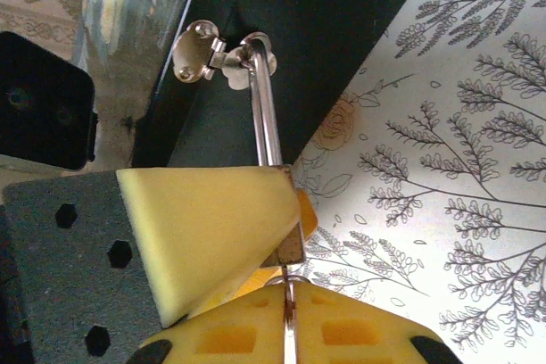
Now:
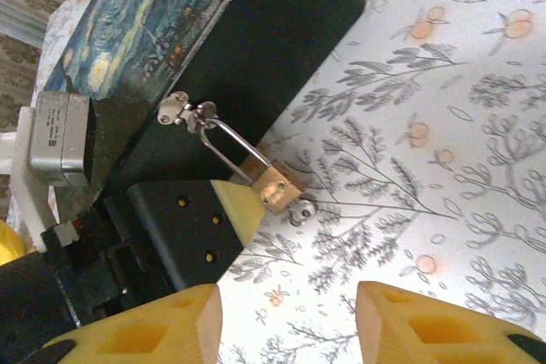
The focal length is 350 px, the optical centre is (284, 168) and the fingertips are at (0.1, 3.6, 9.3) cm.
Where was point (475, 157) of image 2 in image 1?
out of view
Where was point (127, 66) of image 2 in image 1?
out of view
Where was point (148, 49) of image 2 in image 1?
out of view
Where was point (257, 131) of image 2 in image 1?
[341, 72]
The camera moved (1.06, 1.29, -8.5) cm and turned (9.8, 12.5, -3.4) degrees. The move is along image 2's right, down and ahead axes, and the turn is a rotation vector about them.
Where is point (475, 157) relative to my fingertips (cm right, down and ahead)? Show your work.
In image 1: out of view, so can't triangulate
Estimated depth ≈ 16.8 cm
Right of the camera = (x - centre x) · depth / focal length = (475 - 284) · 16.8 / 350 = 9.2 cm
Down from the camera = (y - centre y) · depth / focal length = (157 - 168) · 16.8 / 350 = -0.5 cm
Offset = (right, down, depth) - fingertips = (9.2, -0.5, 16.8) - (0.1, 3.6, 9.3) = (9.1, -4.1, 7.5) cm
Would the fingertips close on that exact spot? no
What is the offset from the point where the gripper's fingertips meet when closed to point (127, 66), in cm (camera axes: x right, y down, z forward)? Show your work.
In image 1: out of view, so can't triangulate
Estimated depth ≈ 22.3 cm
Right of the camera = (x - centre x) · depth / focal length = (127 - 284) · 22.3 / 350 = -10.0 cm
Down from the camera = (y - centre y) · depth / focal length = (66 - 168) · 22.3 / 350 = -6.5 cm
Offset = (right, down, depth) - fingertips = (-10.0, -6.5, 22.3) - (0.1, 3.6, 9.3) = (-10.1, -10.1, 13.0) cm
Would the fingertips close on that exact spot? no
